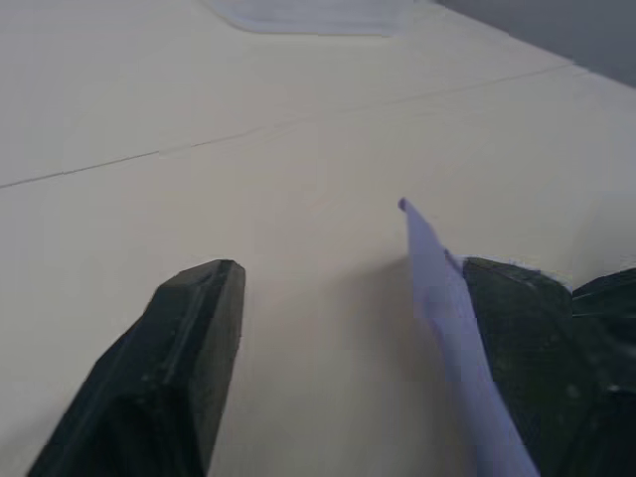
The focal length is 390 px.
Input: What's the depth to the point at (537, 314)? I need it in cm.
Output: 6.7 cm
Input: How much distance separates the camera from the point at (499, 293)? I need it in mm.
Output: 80 mm
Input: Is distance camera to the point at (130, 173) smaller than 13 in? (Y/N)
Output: Y
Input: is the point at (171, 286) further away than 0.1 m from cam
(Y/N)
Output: N
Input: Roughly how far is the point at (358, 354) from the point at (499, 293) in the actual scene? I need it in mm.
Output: 62 mm
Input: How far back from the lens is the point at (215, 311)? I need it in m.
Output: 0.069 m
